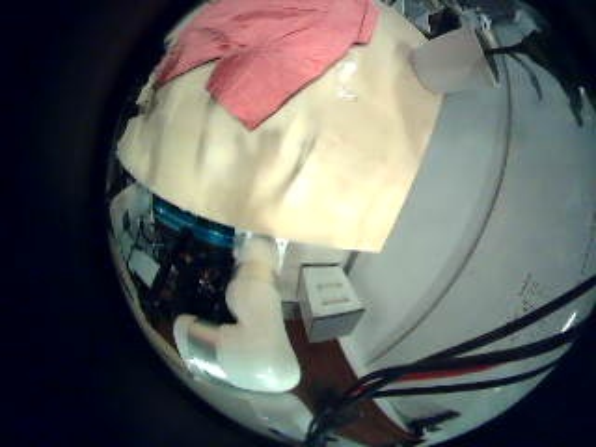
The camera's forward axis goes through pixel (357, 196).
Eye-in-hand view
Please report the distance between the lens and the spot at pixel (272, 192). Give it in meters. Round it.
0.26 meters
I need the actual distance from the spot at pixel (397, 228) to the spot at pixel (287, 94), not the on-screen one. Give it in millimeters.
906 millimeters
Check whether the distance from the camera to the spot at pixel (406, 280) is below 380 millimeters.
no
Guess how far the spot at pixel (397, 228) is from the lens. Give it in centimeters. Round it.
91 centimeters
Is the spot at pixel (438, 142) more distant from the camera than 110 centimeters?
no
